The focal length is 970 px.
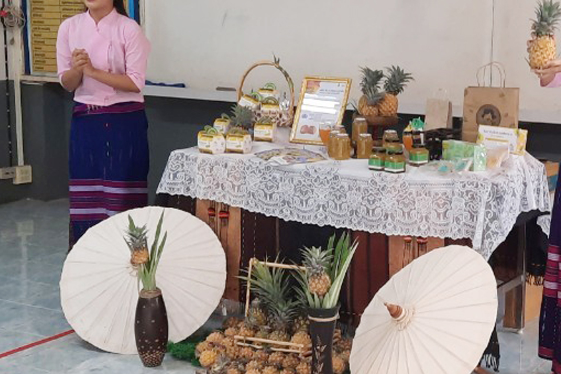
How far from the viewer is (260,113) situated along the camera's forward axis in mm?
4843

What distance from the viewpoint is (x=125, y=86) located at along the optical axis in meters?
4.99

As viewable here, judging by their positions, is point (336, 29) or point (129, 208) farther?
point (336, 29)

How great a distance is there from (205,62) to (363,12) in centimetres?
135

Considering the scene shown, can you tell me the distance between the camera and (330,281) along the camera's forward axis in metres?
3.77

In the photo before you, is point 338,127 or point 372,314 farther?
point 338,127

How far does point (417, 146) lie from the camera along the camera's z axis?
4258mm

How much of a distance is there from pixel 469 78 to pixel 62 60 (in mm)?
2412

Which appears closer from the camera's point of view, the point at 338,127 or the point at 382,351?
the point at 382,351

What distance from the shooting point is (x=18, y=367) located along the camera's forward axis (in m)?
4.31

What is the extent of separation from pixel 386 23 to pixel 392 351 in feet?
10.2

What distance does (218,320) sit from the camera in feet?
16.0

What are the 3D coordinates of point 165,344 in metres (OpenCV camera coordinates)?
(-0.50, 0.68, 4.26)

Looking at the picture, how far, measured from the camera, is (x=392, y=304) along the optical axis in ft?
11.4

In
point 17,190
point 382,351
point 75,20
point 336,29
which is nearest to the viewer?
point 382,351

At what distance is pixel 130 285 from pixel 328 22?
2704 mm

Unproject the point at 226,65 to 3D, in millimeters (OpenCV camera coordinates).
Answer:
(-386, -867, 6922)

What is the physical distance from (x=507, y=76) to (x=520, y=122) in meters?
0.30

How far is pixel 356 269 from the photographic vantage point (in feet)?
13.9

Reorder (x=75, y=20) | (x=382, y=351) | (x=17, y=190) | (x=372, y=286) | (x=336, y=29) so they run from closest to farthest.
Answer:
1. (x=382, y=351)
2. (x=372, y=286)
3. (x=75, y=20)
4. (x=336, y=29)
5. (x=17, y=190)

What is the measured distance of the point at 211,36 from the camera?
274 inches

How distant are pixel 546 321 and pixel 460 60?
2298 mm

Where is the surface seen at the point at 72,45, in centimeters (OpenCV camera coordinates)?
(-108, -74, 513)
